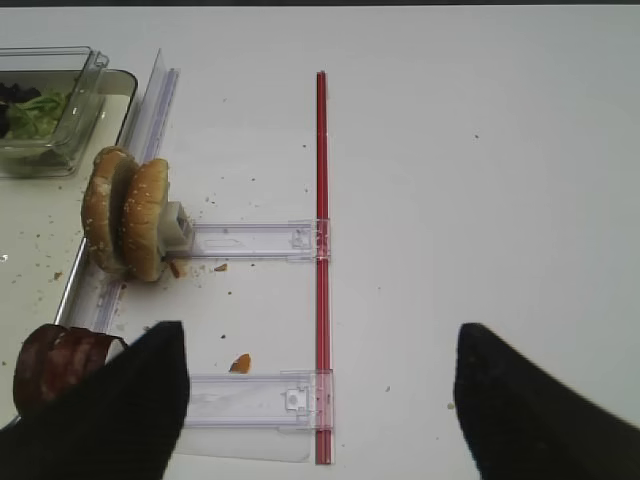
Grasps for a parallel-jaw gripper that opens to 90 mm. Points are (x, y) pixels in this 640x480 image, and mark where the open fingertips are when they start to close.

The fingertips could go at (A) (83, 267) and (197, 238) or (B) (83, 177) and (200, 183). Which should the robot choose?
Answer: B

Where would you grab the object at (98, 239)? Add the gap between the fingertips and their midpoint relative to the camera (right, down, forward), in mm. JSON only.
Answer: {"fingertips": [[75, 244], [171, 163]], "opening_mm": 90, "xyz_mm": [-141, -17, 353]}

